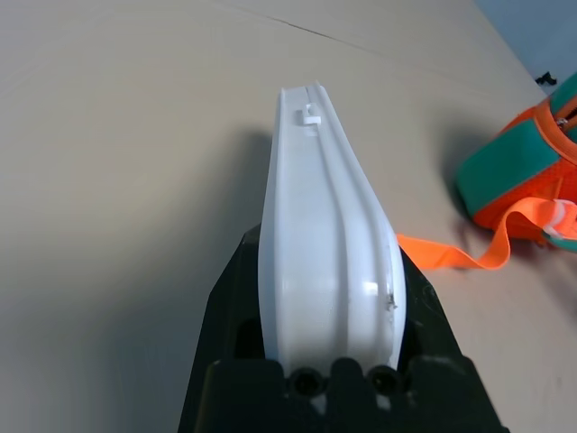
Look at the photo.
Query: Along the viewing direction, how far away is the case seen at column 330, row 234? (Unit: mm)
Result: 82
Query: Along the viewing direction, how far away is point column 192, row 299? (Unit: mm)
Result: 185
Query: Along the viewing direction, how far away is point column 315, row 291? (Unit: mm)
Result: 74
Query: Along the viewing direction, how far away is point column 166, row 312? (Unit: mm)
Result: 177
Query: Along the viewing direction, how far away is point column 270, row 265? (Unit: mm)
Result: 78
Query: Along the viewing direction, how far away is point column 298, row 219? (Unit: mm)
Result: 85
